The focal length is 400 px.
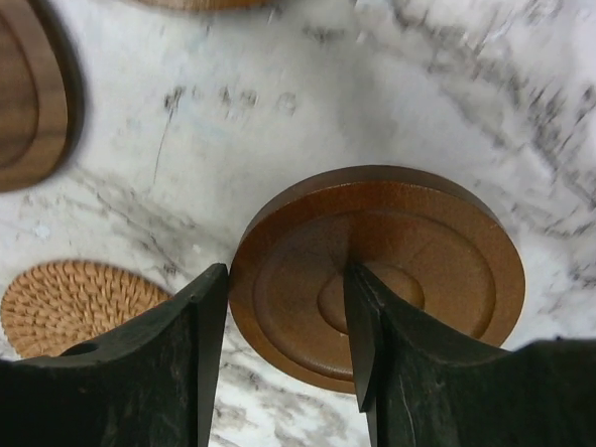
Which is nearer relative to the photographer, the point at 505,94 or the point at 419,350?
the point at 419,350

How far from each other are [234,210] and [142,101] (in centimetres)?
4.7

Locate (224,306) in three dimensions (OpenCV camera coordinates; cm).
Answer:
(-2.5, 2.8, 13.6)

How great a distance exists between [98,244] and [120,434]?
114mm

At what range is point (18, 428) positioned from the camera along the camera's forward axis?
43 millimetres

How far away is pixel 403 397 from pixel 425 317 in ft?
0.085

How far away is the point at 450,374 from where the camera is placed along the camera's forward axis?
0.159 feet

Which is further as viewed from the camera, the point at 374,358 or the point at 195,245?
the point at 195,245

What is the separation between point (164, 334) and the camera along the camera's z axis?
82mm

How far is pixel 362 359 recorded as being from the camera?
11.0cm

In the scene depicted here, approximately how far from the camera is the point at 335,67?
114 mm

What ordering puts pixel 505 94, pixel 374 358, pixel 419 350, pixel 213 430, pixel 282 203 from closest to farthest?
pixel 419 350, pixel 374 358, pixel 505 94, pixel 282 203, pixel 213 430

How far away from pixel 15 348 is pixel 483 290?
222 millimetres

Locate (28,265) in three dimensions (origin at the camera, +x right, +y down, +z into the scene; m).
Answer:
(-0.116, 0.018, 0.171)

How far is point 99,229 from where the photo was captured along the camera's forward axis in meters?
0.156

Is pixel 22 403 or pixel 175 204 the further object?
pixel 175 204

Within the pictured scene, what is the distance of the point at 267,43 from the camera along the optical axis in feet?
0.367

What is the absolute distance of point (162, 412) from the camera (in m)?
0.076

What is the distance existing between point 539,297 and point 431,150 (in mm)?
79

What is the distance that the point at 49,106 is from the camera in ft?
0.397

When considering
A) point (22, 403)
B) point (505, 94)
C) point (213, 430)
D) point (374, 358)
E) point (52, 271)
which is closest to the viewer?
point (22, 403)

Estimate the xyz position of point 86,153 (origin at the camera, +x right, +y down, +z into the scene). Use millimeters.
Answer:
(-73, -24, 138)

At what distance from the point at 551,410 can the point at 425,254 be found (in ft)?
0.368
